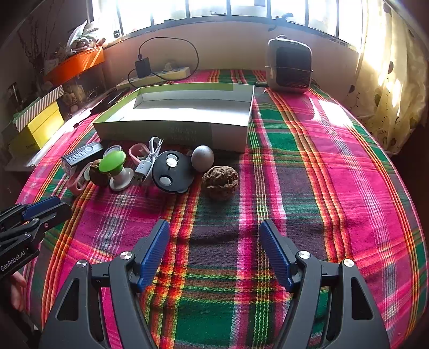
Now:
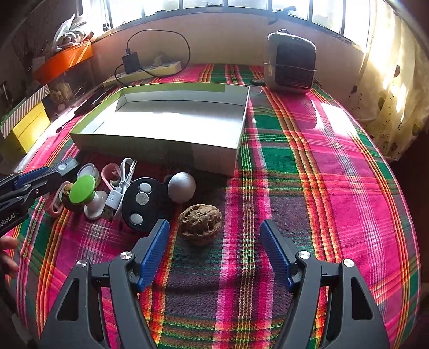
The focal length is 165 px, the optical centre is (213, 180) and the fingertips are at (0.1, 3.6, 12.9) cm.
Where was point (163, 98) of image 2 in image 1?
[177, 97]
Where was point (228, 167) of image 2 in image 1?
[240, 145]
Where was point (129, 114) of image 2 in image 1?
[147, 109]
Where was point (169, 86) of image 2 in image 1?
[183, 86]
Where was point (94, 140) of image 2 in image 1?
[118, 128]
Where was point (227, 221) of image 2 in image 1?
[242, 184]
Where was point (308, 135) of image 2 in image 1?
[307, 124]
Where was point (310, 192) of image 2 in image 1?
[310, 165]
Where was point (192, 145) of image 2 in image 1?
[212, 124]
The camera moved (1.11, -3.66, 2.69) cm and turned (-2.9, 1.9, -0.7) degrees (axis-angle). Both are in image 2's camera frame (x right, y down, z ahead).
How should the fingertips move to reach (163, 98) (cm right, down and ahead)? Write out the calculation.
Match in image 1: (177, 97)
Lens distortion: large, but it has little effect on this depth
Without the rotation = (177, 97) rotated by (2.9, -1.9, 0.7) degrees = (171, 85)
Parallax in y = 85 − 98 = -13 px
Pixels from centre = 85 − 180 = -95 px
Depth = (focal length × move down − pixels from centre × move ahead) ÷ parallax = (165 × (-3.66) − (-95) × 2.69) ÷ (-13) = (-603.9 − (-255.55)) ÷ (-13) = -348.35 ÷ (-13) = 26.8 cm
Right of the camera ≈ -9.2 cm
Down from the camera ≈ -15.0 cm
Offset = (right, down, depth) − fingertips = (-9.2, -15.0, 26.8) − (0.1, 3.6, 12.9) = (-9.3, -18.6, 13.9) cm
Would closing now pinch that exact spot? no
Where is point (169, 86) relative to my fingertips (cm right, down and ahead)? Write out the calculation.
Match in image 1: (183, 86)
Lens distortion: too large to triangulate
Estimated depth ≈ 23.9 cm
Right of the camera ≈ -7.3 cm
Down from the camera ≈ -15.7 cm
Offset = (right, down, depth) − fingertips = (-7.3, -15.7, 23.9) − (0.1, 3.6, 12.9) = (-7.4, -19.3, 11.0) cm
Would closing now pinch that exact spot? no
